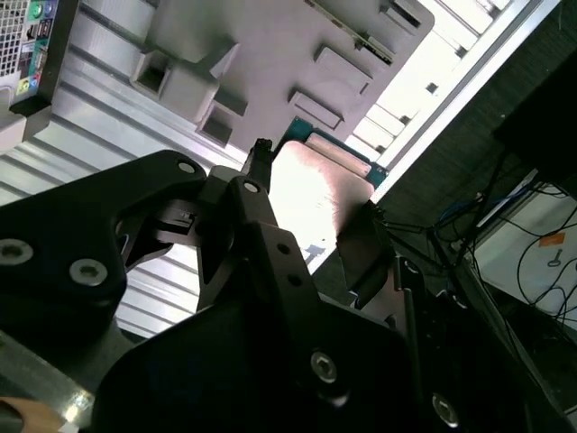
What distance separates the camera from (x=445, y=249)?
1.497 m

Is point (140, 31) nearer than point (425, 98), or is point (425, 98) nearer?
point (140, 31)

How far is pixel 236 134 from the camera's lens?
0.381 m

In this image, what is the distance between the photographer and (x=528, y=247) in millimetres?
1342

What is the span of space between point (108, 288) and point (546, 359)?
2176 mm

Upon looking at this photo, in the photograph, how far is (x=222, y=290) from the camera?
0.302 feet

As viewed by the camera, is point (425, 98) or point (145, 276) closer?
point (425, 98)

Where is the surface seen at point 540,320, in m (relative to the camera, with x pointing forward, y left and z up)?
(1.633, -1.171, -0.489)

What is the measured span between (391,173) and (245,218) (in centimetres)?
34.7

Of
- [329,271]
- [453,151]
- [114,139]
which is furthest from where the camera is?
[329,271]

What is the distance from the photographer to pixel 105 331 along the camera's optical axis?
6.5 cm

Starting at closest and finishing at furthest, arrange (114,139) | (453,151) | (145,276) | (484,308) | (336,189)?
1. (336,189)
2. (114,139)
3. (145,276)
4. (484,308)
5. (453,151)

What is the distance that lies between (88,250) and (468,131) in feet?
4.511

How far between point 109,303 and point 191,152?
0.360 meters

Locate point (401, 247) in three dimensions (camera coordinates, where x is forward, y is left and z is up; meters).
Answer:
(1.457, -0.467, -0.134)

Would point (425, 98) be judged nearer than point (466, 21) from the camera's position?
No

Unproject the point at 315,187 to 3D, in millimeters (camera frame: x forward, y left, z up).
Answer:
(143, -11, 11)

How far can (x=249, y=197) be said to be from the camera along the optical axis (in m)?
0.103

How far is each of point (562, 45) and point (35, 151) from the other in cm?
137.7

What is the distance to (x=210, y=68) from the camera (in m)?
0.236

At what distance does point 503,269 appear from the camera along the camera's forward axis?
55.50 inches

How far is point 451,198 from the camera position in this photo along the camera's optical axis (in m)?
1.383

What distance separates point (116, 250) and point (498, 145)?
1.445 m
